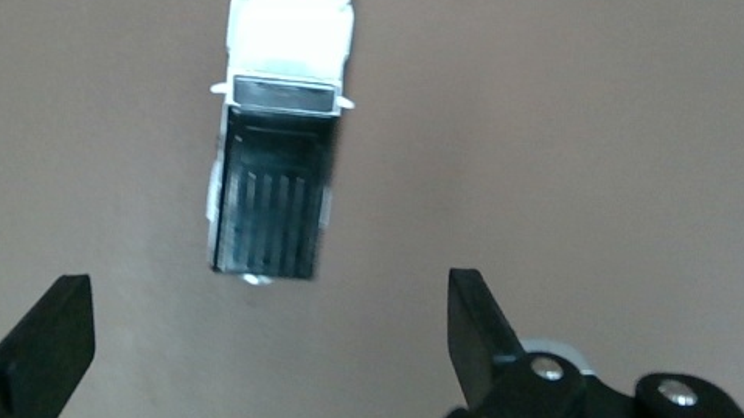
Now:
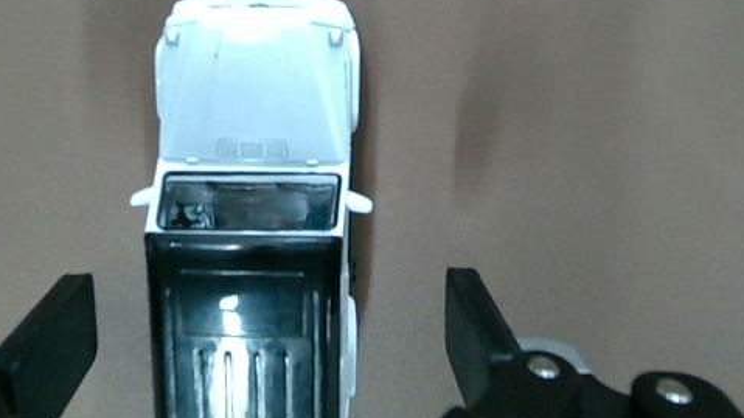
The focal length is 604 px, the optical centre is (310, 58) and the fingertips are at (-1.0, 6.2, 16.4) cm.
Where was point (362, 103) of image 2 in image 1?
[352, 47]
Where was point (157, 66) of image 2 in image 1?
[231, 12]
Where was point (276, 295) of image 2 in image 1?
[297, 141]
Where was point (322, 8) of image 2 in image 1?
out of view
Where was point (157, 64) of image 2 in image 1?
[231, 11]
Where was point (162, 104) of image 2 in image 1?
[232, 37]
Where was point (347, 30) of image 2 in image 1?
[347, 3]
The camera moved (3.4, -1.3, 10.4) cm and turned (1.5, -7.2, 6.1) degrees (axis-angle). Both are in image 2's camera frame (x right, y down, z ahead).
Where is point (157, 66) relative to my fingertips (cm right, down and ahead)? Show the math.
Match in image 1: (231, 12)
Lens distortion: small
With the camera's turn undone = (231, 12) rotated by (-1.5, 7.2, -6.1) degrees = (304, 33)
Parallax in x = 304 − 157 = 147 px
Pixels from centre = 304 − 310 = -6 px
Depth = (focal length × move right − pixels from centre × move ahead) ÷ parallax = (604 × 3.4 − (-6) × 10.4) ÷ 147 = (2053.6 − (-62.4)) ÷ 147 = 2116 ÷ 147 = 14.4 cm
Right of the camera = (x − centre x) × depth ÷ focal length = (157 − 310) × 14.4 ÷ 604 = -3.6 cm
Down from the camera = (y − centre y) × depth ÷ focal length = (66 − 58) × 14.4 ÷ 604 = 0.2 cm
Offset = (right, down, depth) − fingertips = (-3.6, 0.2, 14.4) − (-1.0, 6.2, 16.4) = (-2.6, -6.0, -2.0) cm
Between the fingers? no
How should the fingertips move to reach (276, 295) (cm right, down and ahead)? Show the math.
Match in image 1: (297, 141)
Lens distortion: small
With the camera's turn undone = (297, 141) rotated by (-1.5, 7.2, -6.1) degrees = (383, 155)
Parallax in y = 155 − 295 = -140 px
Pixels from centre = 155 − 58 = 97 px
Depth = (focal length × move down − pixels from centre × move ahead) ÷ parallax = (604 × (-1.3) − 97 × 10.4) ÷ (-140) = (-785.2 − 1008.8) ÷ (-140) = -1794 ÷ (-140) = 12.8 cm
Right of the camera = (x − centre x) × depth ÷ focal length = (276 − 310) × 12.8 ÷ 604 = -0.7 cm
Down from the camera = (y − centre y) × depth ÷ focal length = (295 − 58) × 12.8 ÷ 604 = 5.0 cm
Offset = (right, down, depth) − fingertips = (-0.7, 5.0, 12.8) − (-1.0, 6.2, 16.4) = (0.3, -1.2, -3.6) cm
Between the fingers? maybe
